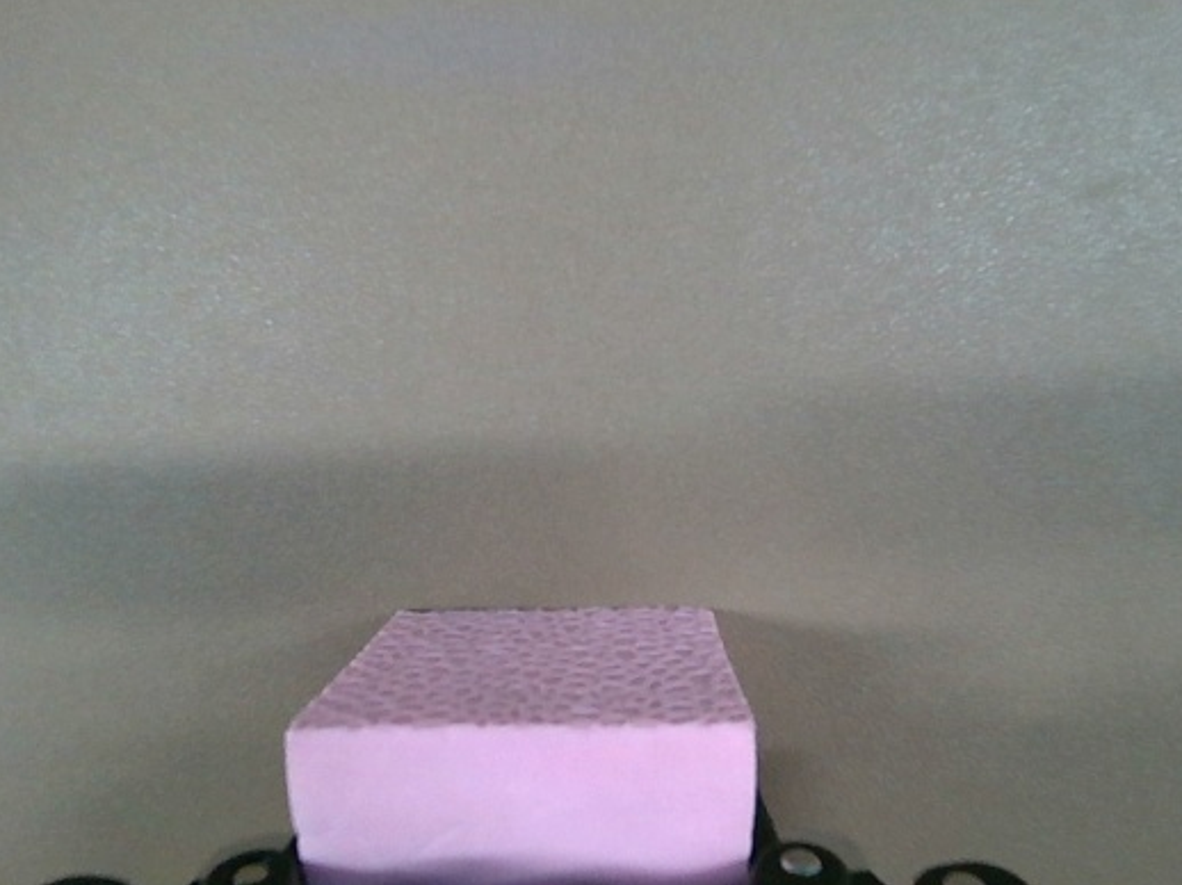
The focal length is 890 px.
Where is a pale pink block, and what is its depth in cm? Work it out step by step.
Location: (560, 740)
Edge pixels: (288, 747), (754, 740)
Span in the image = sqrt((754 - 288)^2 + (747 - 740)^2) = 466 px
True span ≈ 5.7 cm
Depth = focal length * true span / span in the image = 890 * 5.7 / 466 = 10.9 cm
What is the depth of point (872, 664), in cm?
16.5
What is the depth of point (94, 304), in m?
0.167
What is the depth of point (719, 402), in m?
0.162
